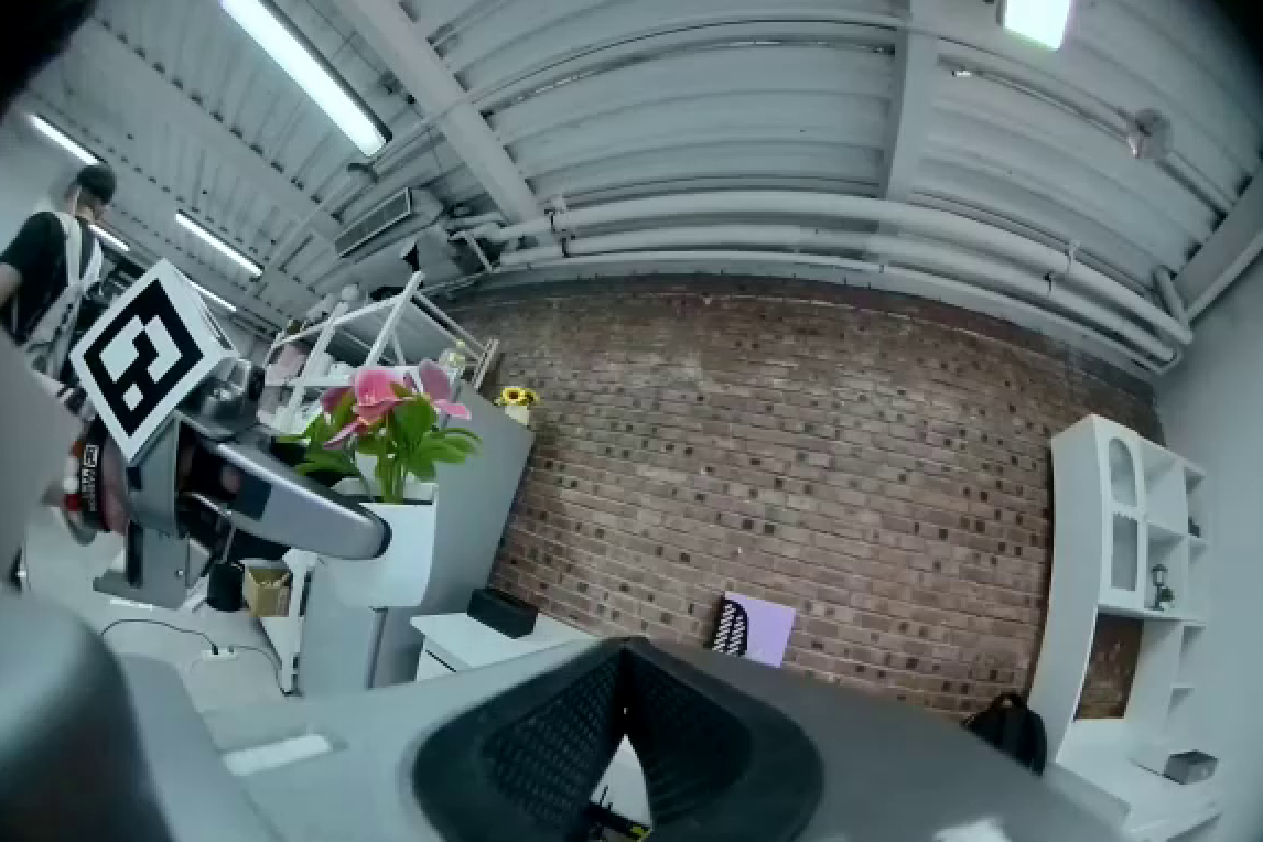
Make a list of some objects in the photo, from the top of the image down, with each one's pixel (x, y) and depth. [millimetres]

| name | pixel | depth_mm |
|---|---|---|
| white shelf cabinet | [406, 327] | 1657 |
| black box | [514, 618] | 969 |
| white drawer cabinet | [455, 642] | 802 |

